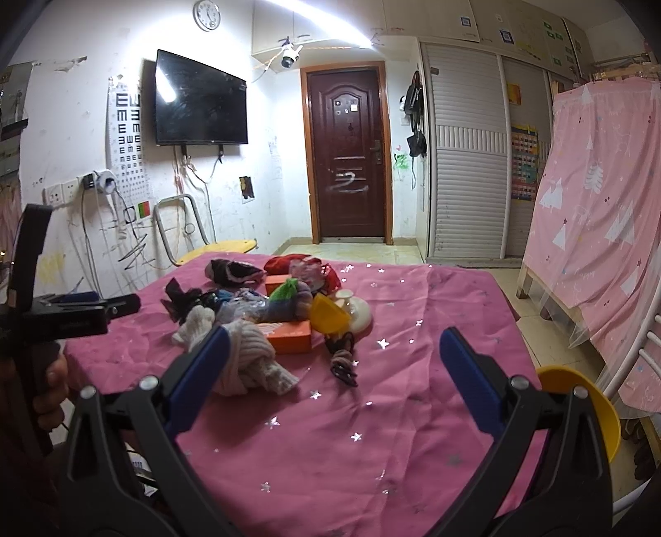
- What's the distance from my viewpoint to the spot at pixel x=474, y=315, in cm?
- 26.6 centimetres
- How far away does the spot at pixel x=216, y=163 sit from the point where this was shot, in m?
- 1.497 metres
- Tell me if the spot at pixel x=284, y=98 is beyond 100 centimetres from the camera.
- yes
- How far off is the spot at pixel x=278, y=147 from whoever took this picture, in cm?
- 251.1 centimetres
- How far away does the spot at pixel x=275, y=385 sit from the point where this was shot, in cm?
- 18.0 centimetres
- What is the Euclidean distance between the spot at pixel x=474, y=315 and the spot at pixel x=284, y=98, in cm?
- 284.0 centimetres
